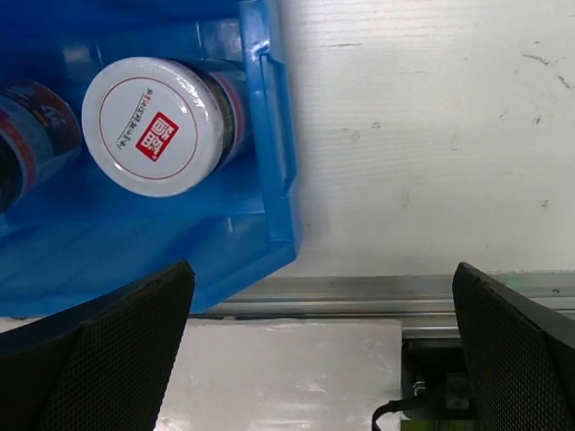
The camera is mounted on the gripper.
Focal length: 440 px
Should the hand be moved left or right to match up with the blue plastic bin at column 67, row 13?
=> Left.
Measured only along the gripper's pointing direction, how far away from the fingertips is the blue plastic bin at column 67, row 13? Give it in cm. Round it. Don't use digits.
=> Thirteen centimetres.
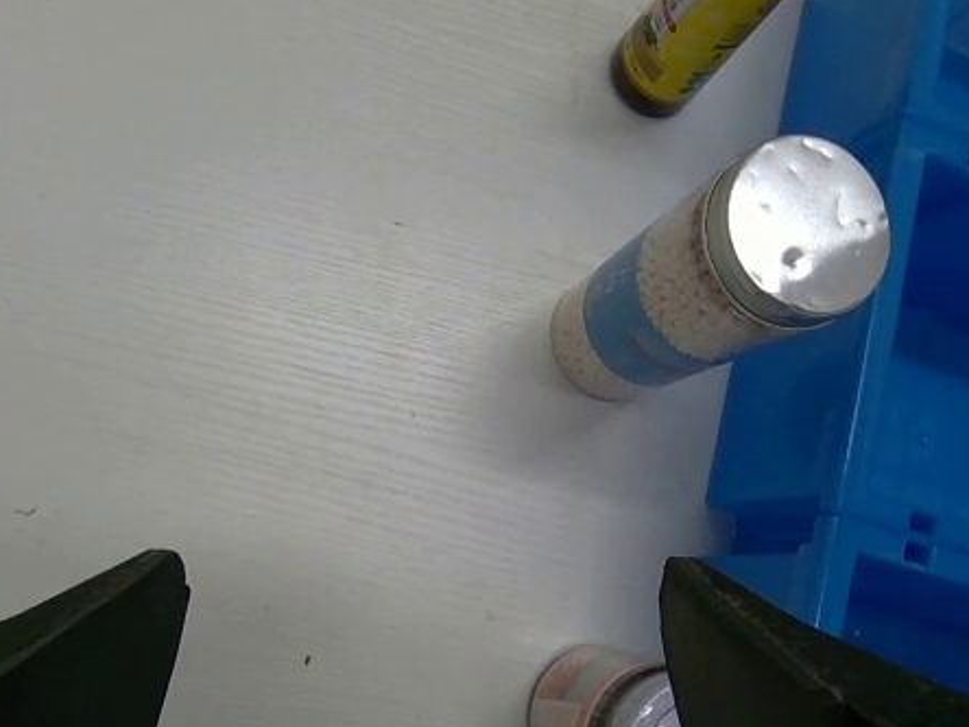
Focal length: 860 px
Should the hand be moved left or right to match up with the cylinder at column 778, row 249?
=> Right.
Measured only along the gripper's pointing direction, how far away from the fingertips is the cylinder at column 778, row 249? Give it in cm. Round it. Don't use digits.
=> Thirteen centimetres.
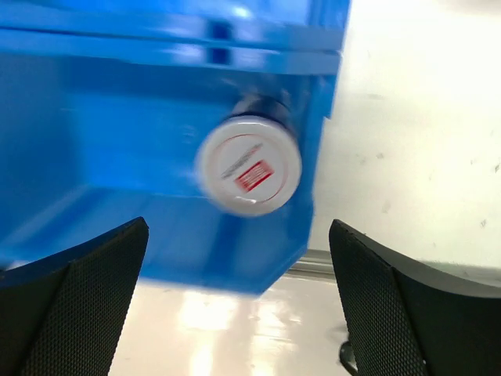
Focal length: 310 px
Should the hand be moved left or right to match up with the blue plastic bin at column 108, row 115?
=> Left.
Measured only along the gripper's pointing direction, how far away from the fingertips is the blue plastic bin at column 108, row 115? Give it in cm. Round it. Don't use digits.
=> Fifteen centimetres.
